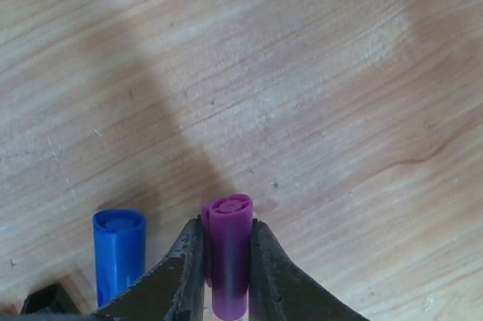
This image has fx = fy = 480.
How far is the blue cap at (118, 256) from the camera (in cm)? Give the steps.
Real size ≈ 1.5 cm
Edges: (94, 258), (145, 255)
Size in pixels = √((145 − 94)² + (258 − 255)²) = 51 px
Distance from the camera = focal length × real size ÷ size in pixels = 480 × 1.5 ÷ 51 = 14.1 cm
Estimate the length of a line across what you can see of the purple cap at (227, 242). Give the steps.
Real size ≈ 3.8 cm
Edges: (227, 196), (227, 320)
Size in pixels = 320 − 196 = 124 px
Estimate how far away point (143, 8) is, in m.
0.130
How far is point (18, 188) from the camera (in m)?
0.139
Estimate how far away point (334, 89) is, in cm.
15.0
